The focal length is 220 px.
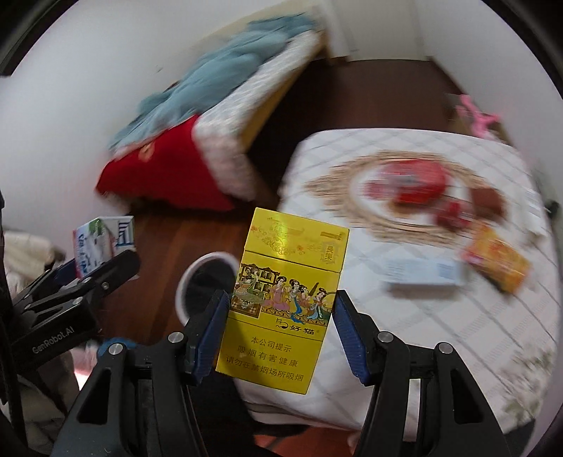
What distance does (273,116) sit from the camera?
1475 millimetres

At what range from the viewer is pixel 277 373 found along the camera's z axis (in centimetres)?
9.9

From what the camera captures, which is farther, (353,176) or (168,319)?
(168,319)

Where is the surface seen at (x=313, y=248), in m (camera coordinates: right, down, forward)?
(0.017, 0.005, 0.113)

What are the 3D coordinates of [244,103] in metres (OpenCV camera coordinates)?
(-0.133, -0.505, 0.689)

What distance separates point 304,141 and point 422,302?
16.82 inches

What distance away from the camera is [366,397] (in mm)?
208

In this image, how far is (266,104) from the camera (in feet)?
2.665

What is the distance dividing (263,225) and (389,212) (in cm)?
28.0

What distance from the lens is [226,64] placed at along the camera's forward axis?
2.498 feet

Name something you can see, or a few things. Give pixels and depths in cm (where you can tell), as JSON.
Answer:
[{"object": "white checked cloth", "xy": [475, 334]}, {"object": "pale blue box", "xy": [422, 272], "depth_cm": 22.8}, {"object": "yellow cigarette pack", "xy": [282, 299], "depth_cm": 10.7}, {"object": "orange wrapper", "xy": [496, 260]}, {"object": "bin", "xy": [208, 278], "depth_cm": 70.8}]

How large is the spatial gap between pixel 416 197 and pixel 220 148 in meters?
0.625

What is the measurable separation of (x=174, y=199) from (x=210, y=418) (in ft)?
3.607

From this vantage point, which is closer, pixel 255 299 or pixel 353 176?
pixel 255 299

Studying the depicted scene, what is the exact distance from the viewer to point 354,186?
37.1cm

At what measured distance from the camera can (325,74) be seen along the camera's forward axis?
1642 mm

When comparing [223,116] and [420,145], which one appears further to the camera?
[223,116]

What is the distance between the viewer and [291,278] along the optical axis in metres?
0.109
